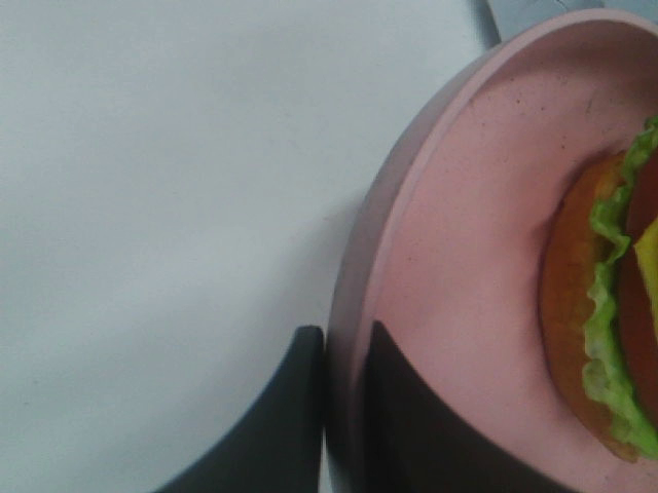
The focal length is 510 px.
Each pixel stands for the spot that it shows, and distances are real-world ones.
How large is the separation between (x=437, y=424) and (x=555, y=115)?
0.101m

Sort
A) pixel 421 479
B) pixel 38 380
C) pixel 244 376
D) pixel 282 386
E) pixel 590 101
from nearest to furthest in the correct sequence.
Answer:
pixel 421 479, pixel 282 386, pixel 590 101, pixel 38 380, pixel 244 376

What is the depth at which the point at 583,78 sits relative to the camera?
0.143 m

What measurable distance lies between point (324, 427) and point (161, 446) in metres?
0.150

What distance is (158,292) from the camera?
227mm

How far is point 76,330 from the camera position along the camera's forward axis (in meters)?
0.211

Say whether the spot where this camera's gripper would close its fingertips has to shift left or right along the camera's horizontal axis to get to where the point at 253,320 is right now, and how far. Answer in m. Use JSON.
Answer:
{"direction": "left", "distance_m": 0.037}

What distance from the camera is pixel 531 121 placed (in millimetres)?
140

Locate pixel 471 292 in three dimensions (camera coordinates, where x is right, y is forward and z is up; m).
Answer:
(0.038, 0.137, -0.017)

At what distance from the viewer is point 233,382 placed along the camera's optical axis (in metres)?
0.240

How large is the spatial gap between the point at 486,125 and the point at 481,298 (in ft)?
0.150

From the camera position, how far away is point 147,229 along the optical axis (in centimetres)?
22.6

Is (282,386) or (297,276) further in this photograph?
(297,276)

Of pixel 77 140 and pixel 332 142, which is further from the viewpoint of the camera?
pixel 332 142

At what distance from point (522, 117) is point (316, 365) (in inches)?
3.47

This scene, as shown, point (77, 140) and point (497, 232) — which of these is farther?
point (77, 140)

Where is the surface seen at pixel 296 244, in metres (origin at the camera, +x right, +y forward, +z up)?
(-0.017, 0.259, -0.009)

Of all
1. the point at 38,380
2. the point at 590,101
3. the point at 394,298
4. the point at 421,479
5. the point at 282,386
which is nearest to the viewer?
the point at 421,479

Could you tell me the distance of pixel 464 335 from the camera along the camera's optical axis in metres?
0.136

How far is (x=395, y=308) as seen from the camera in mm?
124

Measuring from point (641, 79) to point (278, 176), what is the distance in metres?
0.158

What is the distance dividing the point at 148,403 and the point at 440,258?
155 millimetres

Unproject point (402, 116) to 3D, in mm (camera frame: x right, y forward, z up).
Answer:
(42, 297, 64)

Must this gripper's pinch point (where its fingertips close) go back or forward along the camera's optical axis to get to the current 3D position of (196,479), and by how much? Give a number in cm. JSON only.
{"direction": "back", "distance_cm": 5.7}

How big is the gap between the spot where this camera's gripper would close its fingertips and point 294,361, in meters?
0.024

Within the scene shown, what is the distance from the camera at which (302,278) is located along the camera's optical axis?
26.0 centimetres

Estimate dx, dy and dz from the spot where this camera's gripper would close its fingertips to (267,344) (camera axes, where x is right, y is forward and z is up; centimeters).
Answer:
(-3.0, 12.9, -2.5)
